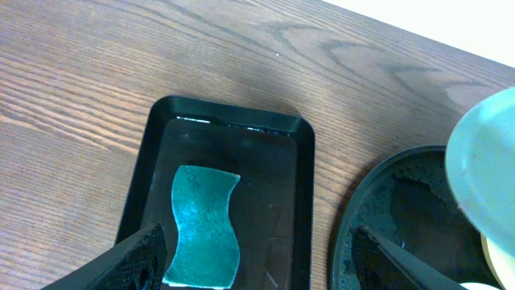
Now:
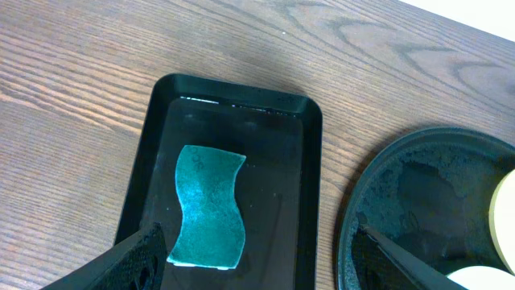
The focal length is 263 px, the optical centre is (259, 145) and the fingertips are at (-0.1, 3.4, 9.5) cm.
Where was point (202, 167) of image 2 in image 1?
[197, 187]
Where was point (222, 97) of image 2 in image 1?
[218, 117]
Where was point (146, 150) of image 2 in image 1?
[142, 170]
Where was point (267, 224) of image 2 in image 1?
[262, 242]
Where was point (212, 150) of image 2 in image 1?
[207, 170]
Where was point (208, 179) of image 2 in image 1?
[203, 199]
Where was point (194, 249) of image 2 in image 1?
[189, 269]
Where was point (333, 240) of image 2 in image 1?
[327, 258]
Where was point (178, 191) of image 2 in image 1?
[174, 211]
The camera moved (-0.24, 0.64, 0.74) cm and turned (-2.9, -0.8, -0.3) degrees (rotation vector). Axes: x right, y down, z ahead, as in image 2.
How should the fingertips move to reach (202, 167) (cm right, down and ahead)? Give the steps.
Same point in image 1: (197, 187)
Lens distortion: small
Without the rotation = (197, 187) rotated by (2.9, 0.8, 0.3) degrees = (201, 173)
Parallax in y = 173 - 167 = 6 px, too small to triangulate
Estimated depth: about 26.8 cm
Right of the camera = (x - centre x) * depth / focal length = (202 - 259) * 26.8 / 263 = -5.8 cm
Down from the camera = (y - centre y) * depth / focal length = (167 - 145) * 26.8 / 263 = 2.2 cm
From the fingertips = (right, down, depth) - fingertips = (-5.8, 2.2, 26.8) - (-0.1, 3.4, 9.5) = (-5.7, -1.2, 17.3) cm
Would closing now pinch that exact spot? no
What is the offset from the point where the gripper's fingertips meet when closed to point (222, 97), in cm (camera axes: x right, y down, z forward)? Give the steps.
Same point in image 1: (218, 117)
Lens distortion: small
Without the rotation = (218, 117) rotated by (2.9, 0.8, 0.3) degrees = (222, 103)
Parallax in y = 103 - 97 = 6 px, too small to triangulate
Estimated depth: about 31.7 cm
Right of the camera = (x - centre x) * depth / focal length = (222 - 259) * 31.7 / 263 = -4.5 cm
Down from the camera = (y - centre y) * depth / focal length = (97 - 145) * 31.7 / 263 = -5.8 cm
From the fingertips = (right, down, depth) - fingertips = (-4.5, -5.8, 31.7) - (-0.1, 3.4, 9.5) = (-4.4, -9.2, 22.2) cm
Would closing now pinch that exact spot? no
